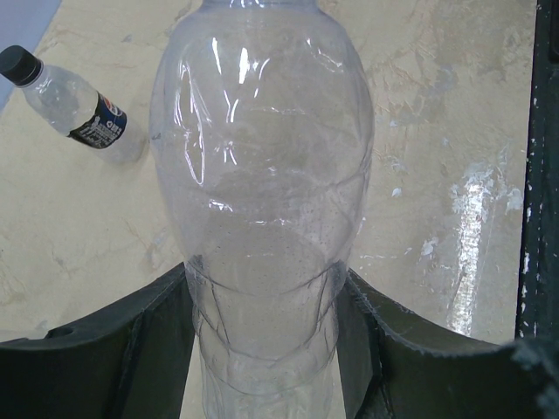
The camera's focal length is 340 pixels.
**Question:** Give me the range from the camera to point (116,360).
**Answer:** ~6.9 centimeters

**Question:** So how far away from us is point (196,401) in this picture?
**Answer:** ~30.7 centimeters

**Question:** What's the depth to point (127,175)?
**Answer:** ~41.5 centimeters

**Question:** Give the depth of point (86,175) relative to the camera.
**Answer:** ~43.1 centimeters

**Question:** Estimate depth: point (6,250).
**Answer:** ~42.2 centimeters

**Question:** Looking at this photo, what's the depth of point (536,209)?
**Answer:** ~28.8 centimeters

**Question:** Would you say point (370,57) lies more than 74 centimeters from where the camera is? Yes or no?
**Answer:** no

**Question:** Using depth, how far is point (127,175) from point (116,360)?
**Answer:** ~38.8 centimeters

